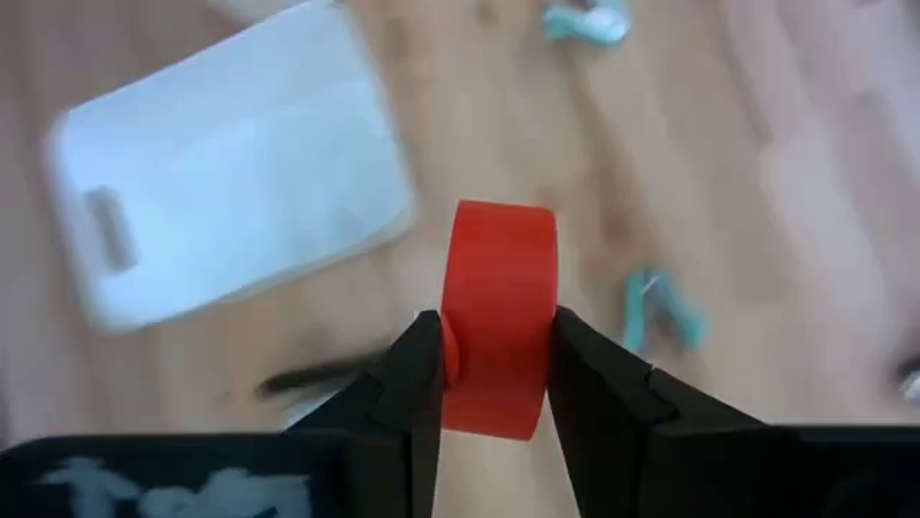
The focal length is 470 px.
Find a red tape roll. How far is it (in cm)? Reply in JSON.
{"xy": [500, 311], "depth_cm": 11.1}
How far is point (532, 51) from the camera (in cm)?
33.0
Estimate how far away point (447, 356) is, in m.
0.110
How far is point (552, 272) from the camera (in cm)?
11.3
